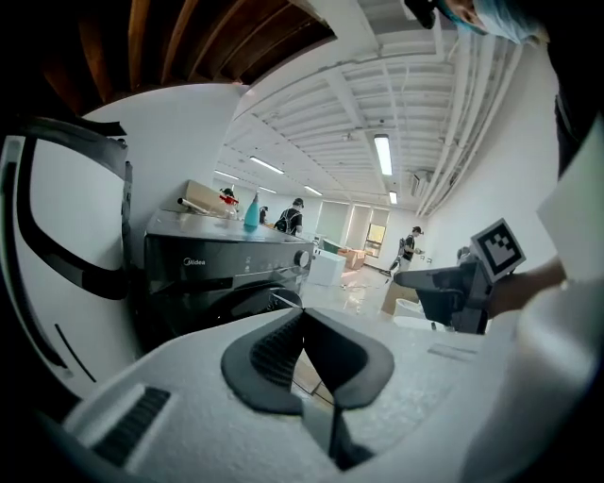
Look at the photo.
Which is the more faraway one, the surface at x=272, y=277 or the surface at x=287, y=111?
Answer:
the surface at x=287, y=111
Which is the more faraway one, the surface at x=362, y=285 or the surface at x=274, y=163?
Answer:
the surface at x=274, y=163
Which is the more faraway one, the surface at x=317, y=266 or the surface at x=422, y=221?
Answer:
the surface at x=422, y=221
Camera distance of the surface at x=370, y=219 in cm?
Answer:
532 cm
